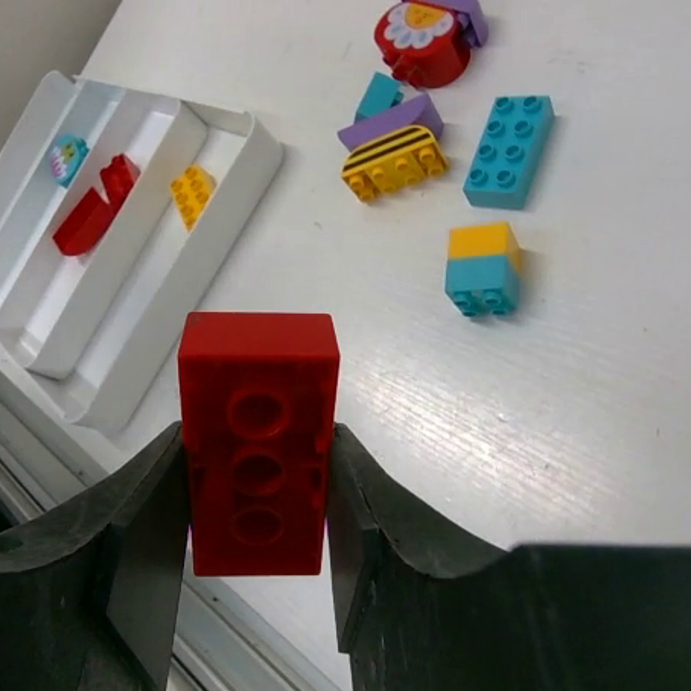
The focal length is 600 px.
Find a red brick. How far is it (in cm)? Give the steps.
Location: (257, 439)
Edge pixels: (184, 444), (331, 444)
Apparent size = 331 − 184 = 147 px
True size ≈ 3.0 cm
Distance = focal length × true size / apparent size = 600 × 3.0 / 147 = 12.2 cm
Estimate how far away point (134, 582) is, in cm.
8.7
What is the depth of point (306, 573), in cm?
14.3
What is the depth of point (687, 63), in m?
0.32
